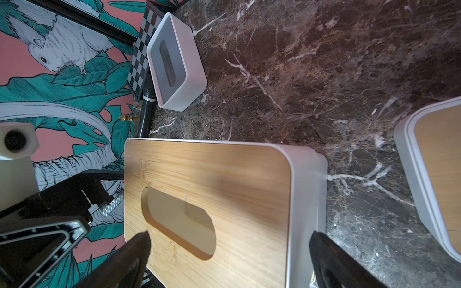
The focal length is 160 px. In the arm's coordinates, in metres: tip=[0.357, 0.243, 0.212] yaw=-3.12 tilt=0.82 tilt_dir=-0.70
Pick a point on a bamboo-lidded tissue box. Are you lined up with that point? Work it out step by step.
Bamboo-lidded tissue box: at (228, 203)
Where the gripper would land if lowered vertically: (236, 235)
Gap right in the image ≈ -0.006 m
Gap up in the image ≈ 0.018 m
Image right, in the arm's axes = (cos(yaw), sin(yaw)) = (cos(-3.12), sin(-3.12)) = (-1.000, -0.022)
Image up, in the arm's axes = (-sin(yaw), cos(yaw)) = (0.022, -1.000)
Move = gap right · image right + gap up · image up = -0.006 · (-1.000, -0.022) + 0.018 · (0.022, -1.000) = (0.006, -0.018) m
New position = tip + move = (0.357, 0.243) + (0.006, -0.018) = (0.363, 0.225) m
Length of the move = √(0.006² + (-0.018)²) = 0.019 m
Lined up (within 0.02 m)? 0.019 < 0.02, so yes
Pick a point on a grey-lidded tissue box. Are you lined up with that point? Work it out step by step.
Grey-lidded tissue box: at (173, 57)
Where the gripper would land if lowered vertically: (236, 235)
Gap right in the image ≈ -0.267 m
Gap up in the image ≈ 0.256 m
Image right, in the arm's axes = (cos(yaw), sin(yaw)) = (cos(-3.12), sin(-3.12)) = (-1.000, -0.022)
Image up, in the arm's axes = (-sin(yaw), cos(yaw)) = (0.022, -1.000)
Move = gap right · image right + gap up · image up = -0.267 · (-1.000, -0.022) + 0.256 · (0.022, -1.000) = (0.273, -0.250) m
New position = tip + move = (0.357, 0.243) + (0.273, -0.250) = (0.630, -0.007) m
Length of the move = √(0.273² + (-0.250)²) = 0.370 m
Lined up (within 0.02 m)? 0.370 ≥ 0.02, so no
